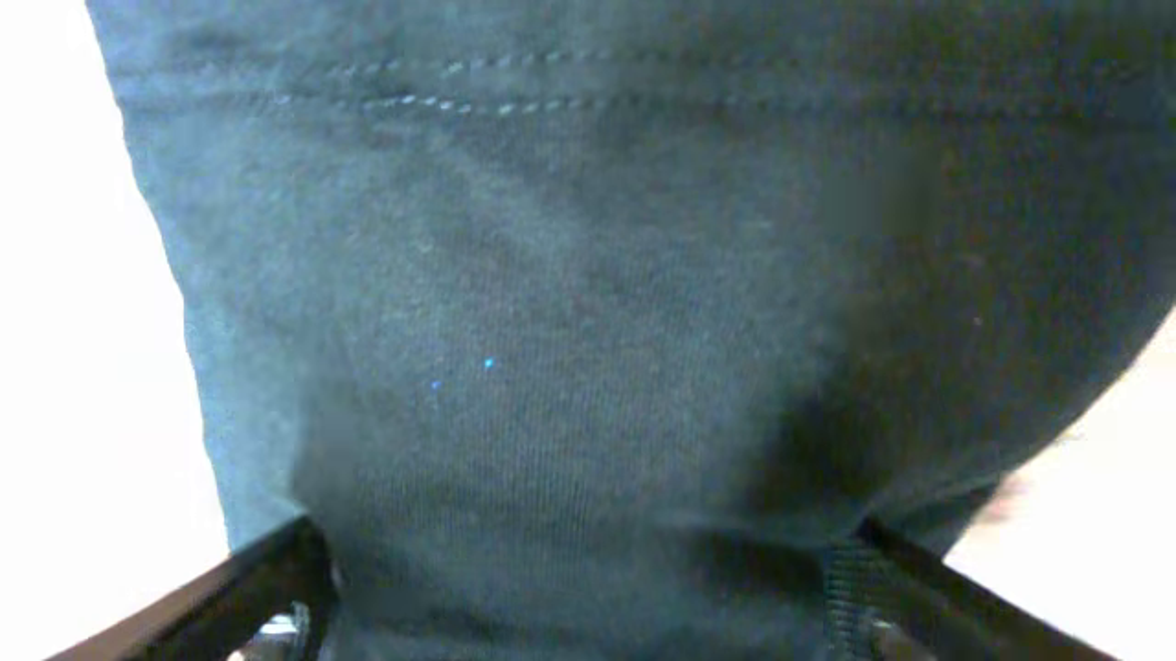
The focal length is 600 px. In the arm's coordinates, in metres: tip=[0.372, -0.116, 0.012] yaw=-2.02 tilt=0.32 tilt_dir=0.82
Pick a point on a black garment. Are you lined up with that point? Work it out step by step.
Black garment: pixel (667, 276)
Where the gripper would land: (581, 546)
Offset right in the picture ≈ 0.011 m
Offset up in the picture ≈ 0.045 m
Picture right, in the arm's axes = (cos(yaw), sin(yaw)) = (cos(-2.02), sin(-2.02)) = (-0.434, -0.901)
Picture up, in the arm's axes = (-sin(yaw), cos(yaw)) = (0.901, -0.434)
Move = offset right · picture right + offset up · picture up = 0.011 · (-0.434, -0.901) + 0.045 · (0.901, -0.434) = (0.036, -0.029) m
Target = tip + move = (0.372, -0.116) + (0.036, -0.029) = (0.408, -0.145) m
Length of the move = √(0.036² + (-0.029)²) = 0.046 m
Lined up (within 0.02 m)? 0.046 ≥ 0.02, so no
